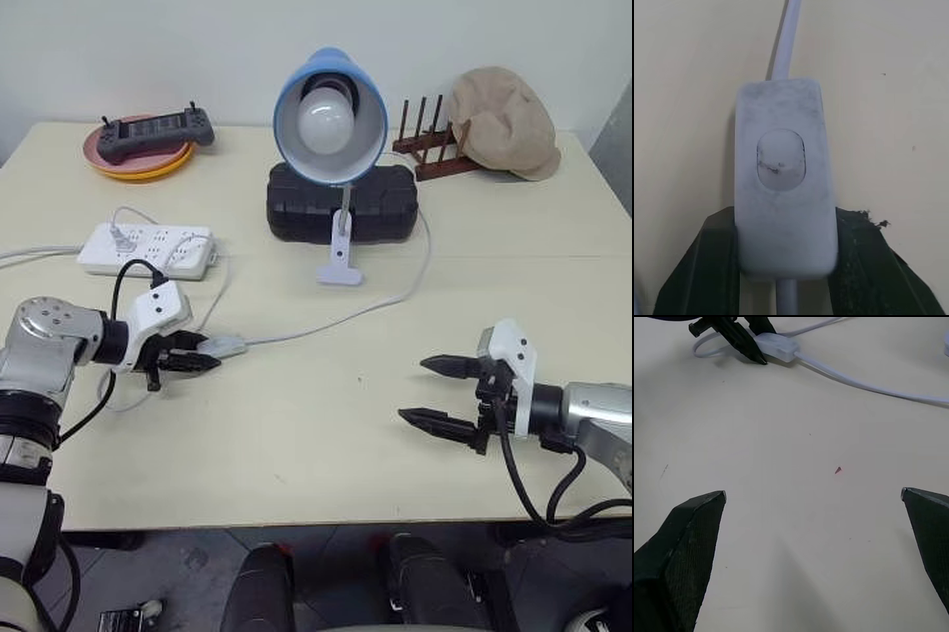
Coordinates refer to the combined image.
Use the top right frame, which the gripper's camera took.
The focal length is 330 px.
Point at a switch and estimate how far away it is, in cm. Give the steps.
Pixel: (783, 188)
Endpoints: (757, 159), (805, 159)
Size in pixels = 805 − 757 = 48 px
Physical size ≈ 1.2 cm
Distance = focal length × physical size / size in pixels = 330 × 1.2 / 48 = 8.2 cm
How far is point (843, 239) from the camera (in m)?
0.073
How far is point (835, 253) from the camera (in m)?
0.073
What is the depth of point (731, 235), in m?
0.074
